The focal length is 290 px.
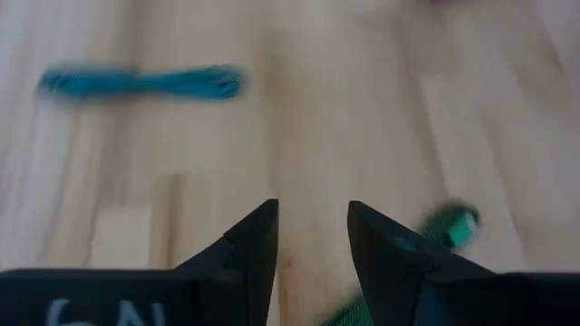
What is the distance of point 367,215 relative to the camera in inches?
3.55

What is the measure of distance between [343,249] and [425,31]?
8.71 inches

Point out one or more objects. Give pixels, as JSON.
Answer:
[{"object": "green cable", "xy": [452, 227]}, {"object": "teal cable", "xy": [140, 83]}]

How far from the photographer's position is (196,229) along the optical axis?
219mm

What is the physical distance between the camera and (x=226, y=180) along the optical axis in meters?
0.23

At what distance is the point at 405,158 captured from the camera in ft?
0.78

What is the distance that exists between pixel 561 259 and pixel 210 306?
0.28 meters

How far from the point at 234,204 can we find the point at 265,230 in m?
0.15

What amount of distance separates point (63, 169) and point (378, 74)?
27.7 centimetres

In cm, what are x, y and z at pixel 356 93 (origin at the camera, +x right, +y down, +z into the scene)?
(5.7, -6.4, 25.7)

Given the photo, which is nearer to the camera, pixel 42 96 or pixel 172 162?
pixel 172 162

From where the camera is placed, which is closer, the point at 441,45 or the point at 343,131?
the point at 343,131

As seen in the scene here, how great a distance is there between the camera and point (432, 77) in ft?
0.86

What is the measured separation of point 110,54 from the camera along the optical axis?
27.1 centimetres

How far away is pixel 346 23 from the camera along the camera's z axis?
28.2 centimetres

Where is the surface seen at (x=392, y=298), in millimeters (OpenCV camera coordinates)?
(25, 33, 72)

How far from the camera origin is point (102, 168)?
9.22 inches
